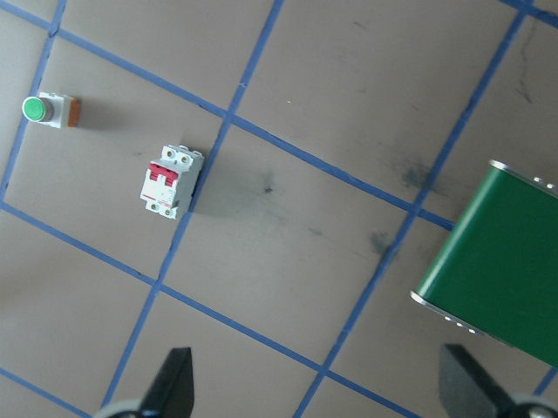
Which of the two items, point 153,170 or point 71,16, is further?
point 71,16

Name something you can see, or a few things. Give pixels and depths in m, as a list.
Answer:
- breaker [172, 181]: 0.431 m
- button [45, 111]: 0.444 m
- counter [349, 78]: 0.455 m

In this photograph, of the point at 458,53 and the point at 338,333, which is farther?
the point at 338,333

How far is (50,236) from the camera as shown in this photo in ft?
1.755

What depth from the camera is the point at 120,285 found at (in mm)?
535

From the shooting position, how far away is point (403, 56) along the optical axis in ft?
1.457

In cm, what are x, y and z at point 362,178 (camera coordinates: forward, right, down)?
(47.3, 9.2, -3.3)

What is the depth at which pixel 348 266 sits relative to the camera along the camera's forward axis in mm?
493

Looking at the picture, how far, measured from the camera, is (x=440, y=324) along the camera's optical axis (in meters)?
0.492

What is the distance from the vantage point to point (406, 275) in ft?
1.595

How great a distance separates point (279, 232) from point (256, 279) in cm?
7.0

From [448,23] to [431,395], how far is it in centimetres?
44.4

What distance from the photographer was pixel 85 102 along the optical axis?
496 mm

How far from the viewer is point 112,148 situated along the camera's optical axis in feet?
1.647

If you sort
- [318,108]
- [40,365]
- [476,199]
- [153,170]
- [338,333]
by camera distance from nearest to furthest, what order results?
[476,199] → [153,170] → [318,108] → [338,333] → [40,365]

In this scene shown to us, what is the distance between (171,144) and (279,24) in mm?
189

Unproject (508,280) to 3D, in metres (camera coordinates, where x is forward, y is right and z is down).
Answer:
(0.401, 0.224, 0.074)

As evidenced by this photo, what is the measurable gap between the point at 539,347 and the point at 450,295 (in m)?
0.105
